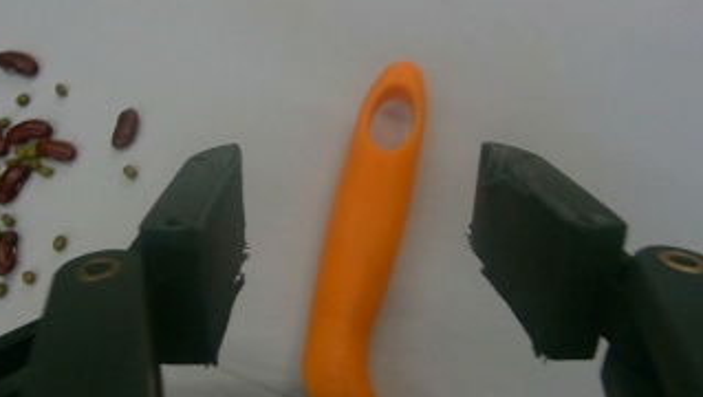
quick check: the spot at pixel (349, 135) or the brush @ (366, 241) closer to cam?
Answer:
The brush @ (366, 241).
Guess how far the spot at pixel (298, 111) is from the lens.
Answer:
181 mm.
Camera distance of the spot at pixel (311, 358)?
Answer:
142 mm.
